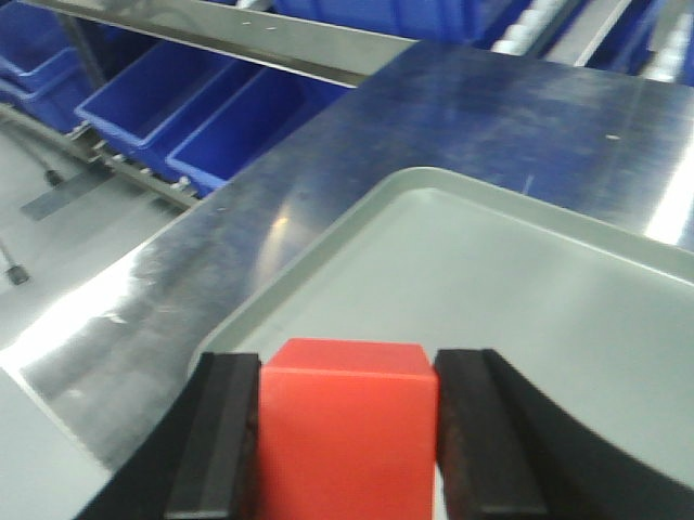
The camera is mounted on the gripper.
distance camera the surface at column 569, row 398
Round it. 29 centimetres
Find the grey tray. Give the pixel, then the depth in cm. column 521, row 272, 35 centimetres
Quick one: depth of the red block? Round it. 9 centimetres
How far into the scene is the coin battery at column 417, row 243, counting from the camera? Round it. no coin battery visible
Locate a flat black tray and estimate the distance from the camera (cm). can't see any flat black tray
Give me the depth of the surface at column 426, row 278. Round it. 36 centimetres
